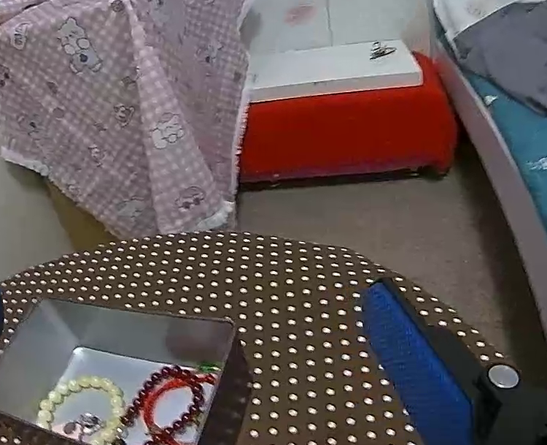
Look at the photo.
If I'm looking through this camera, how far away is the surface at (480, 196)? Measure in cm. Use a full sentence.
Relative to the camera, the surface at (480, 196) sits at a depth of 139.8 centimetres.
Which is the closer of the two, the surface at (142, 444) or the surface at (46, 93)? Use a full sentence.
In the depth comparison of the surface at (142, 444) and the surface at (46, 93), the closer one is the surface at (142, 444).
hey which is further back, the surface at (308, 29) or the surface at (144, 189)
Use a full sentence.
Of the surface at (308, 29) and the surface at (144, 189), the more remote from the camera is the surface at (308, 29).
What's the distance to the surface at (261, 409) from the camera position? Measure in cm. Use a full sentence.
The depth at the surface at (261, 409) is 27.6 centimetres.
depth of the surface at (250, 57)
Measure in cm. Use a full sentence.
The camera sees the surface at (250, 57) at a depth of 156.9 centimetres.
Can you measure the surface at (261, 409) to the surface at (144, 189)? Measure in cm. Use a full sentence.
The distance from the surface at (261, 409) to the surface at (144, 189) is 86.4 centimetres.
